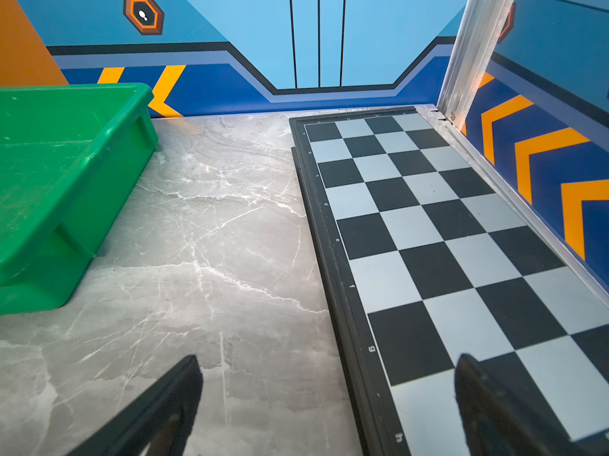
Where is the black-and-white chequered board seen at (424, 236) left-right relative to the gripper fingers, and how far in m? 0.069 to the right
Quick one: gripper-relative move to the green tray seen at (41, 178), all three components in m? 0.319 to the left; 0.004 up; 0.209 forward
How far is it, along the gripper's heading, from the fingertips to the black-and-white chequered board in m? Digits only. 0.101
